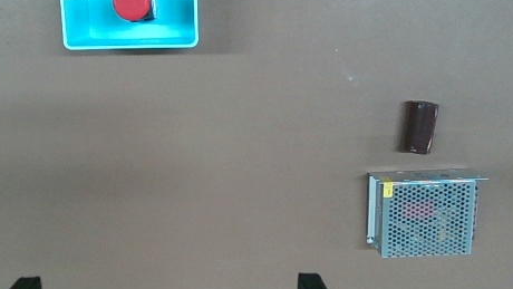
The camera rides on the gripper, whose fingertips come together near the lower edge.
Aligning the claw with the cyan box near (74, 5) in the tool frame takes 5.0 inches left and 6.4 inches up.
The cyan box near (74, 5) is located 15.1 inches from the end effector's fingertips.
